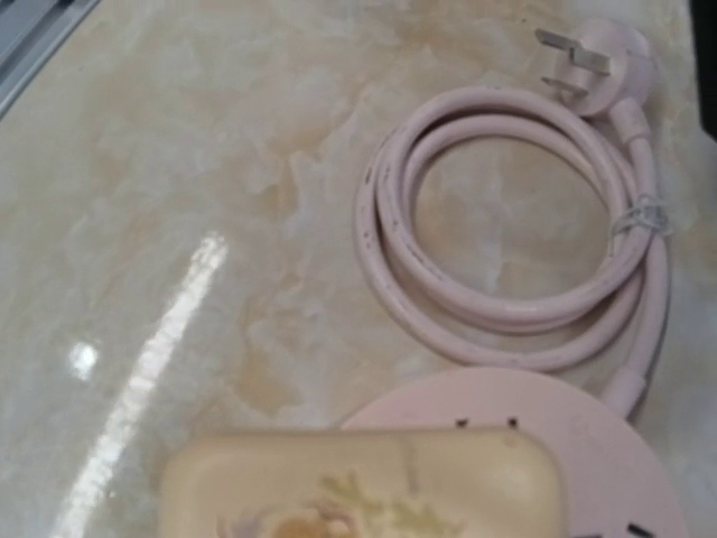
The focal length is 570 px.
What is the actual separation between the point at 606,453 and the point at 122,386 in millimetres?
134

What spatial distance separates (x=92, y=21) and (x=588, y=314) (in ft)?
0.73

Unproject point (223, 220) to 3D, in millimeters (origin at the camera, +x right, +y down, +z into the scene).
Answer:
(-42, -16, 181)

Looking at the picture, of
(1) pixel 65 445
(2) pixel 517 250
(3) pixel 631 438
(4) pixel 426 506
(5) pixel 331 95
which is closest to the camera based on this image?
(4) pixel 426 506

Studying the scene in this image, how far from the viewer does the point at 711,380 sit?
0.16 metres

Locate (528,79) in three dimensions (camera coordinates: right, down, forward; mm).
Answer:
(66, -72, 205)

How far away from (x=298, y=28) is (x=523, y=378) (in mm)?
157

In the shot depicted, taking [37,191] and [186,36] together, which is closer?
[37,191]

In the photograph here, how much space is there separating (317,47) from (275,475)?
0.18 m

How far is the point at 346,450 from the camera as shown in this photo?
7.3 centimetres

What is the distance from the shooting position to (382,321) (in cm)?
16.9

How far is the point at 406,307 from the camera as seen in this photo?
16.9 cm

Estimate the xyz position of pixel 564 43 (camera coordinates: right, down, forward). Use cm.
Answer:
(7.7, -8.3, 19.4)

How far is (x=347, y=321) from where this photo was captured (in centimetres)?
16.9

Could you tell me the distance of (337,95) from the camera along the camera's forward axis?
0.20m

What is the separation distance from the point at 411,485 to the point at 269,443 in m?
0.02

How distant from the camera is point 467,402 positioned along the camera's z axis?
0.13 meters

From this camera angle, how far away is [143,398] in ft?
0.52

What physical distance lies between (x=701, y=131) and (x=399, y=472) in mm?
198

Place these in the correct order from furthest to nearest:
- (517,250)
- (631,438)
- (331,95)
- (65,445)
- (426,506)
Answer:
(331,95) > (517,250) > (65,445) > (631,438) > (426,506)

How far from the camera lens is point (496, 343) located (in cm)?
16.6

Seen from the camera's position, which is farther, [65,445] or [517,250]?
[517,250]

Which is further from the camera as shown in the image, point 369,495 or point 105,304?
point 105,304
